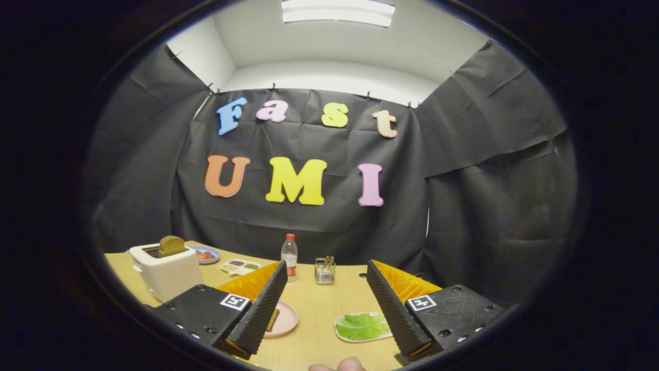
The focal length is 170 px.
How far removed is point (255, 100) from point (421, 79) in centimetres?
194.0

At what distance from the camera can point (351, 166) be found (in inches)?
41.69

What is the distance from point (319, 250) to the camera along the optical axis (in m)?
0.921

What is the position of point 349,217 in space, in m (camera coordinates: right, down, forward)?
(0.093, 0.201, 0.986)

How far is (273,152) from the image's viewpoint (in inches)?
39.47

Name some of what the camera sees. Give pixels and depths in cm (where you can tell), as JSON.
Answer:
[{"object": "pink plate", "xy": [286, 319]}, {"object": "small white tray", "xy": [240, 266], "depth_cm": 56.1}, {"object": "white toaster", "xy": [166, 270]}, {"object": "blue plate", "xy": [206, 255], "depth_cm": 54.9}, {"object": "small wire holder", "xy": [325, 270]}, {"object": "red cap", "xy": [290, 236], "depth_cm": 57.0}]

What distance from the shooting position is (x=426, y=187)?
3.390 ft

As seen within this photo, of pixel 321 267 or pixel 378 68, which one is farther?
pixel 378 68

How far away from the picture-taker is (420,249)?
948mm

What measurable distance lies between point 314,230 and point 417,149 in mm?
969

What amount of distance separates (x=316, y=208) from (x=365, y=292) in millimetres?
618

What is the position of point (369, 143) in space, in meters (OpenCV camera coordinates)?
(0.247, -0.355, 1.101)

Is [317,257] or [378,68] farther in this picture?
[378,68]

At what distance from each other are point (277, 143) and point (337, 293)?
1.016 metres

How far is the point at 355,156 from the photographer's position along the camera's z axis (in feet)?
3.531

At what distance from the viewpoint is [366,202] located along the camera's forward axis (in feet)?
3.333

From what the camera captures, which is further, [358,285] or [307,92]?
[307,92]

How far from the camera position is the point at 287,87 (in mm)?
1124
